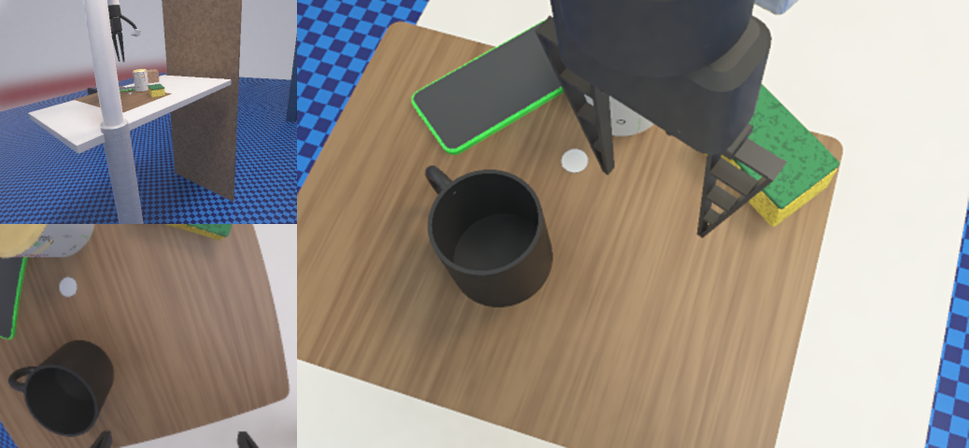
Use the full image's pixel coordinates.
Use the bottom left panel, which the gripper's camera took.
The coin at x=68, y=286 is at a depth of 0.28 m.
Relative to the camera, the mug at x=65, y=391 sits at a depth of 0.31 m.
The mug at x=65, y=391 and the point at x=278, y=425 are 0.29 m apart.
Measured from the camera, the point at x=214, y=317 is 0.27 m away.
